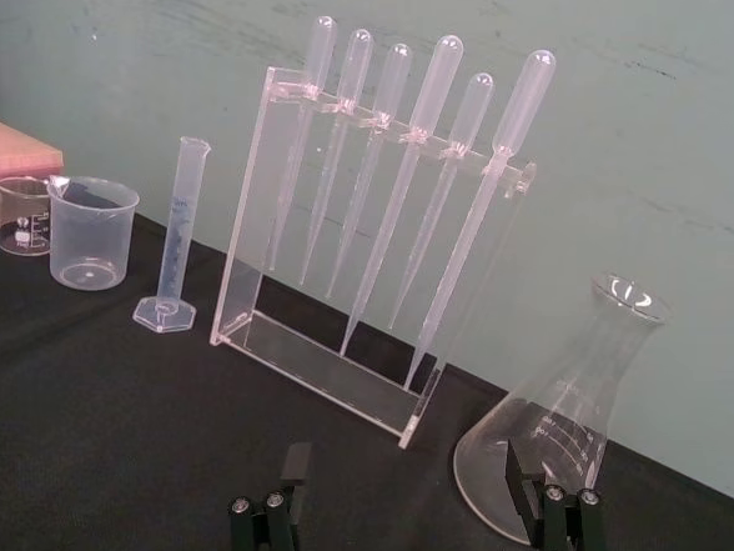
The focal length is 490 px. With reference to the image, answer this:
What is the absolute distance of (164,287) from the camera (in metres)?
0.35

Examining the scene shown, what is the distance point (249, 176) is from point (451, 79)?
12.8cm

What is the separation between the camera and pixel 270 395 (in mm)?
321

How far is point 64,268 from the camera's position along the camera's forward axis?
1.143ft

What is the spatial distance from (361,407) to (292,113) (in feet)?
0.63

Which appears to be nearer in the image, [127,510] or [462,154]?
[127,510]

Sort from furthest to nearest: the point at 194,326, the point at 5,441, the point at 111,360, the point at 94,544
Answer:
the point at 194,326 > the point at 111,360 > the point at 5,441 > the point at 94,544

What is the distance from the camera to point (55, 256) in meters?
0.35

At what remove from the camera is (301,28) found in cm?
63.9

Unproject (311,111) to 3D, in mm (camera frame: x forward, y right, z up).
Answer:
(290, -32, 96)

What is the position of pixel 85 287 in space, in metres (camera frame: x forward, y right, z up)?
(0.357, -0.202, -0.009)

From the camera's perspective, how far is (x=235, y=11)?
26.18 inches

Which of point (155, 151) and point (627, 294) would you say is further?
point (155, 151)

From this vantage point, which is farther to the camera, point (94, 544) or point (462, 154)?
point (462, 154)

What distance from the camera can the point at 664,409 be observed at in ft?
1.96

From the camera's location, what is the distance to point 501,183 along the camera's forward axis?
260 millimetres

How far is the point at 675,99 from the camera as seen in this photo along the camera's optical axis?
502mm

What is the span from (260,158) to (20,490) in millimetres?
204

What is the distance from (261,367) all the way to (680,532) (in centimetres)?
30.6

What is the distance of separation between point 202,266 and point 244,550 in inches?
12.99

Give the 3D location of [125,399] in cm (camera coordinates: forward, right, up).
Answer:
(28.4, -13.9, -7.1)

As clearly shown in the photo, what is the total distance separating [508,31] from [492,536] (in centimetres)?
51.3

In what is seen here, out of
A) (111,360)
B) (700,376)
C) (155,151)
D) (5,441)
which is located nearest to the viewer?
(5,441)
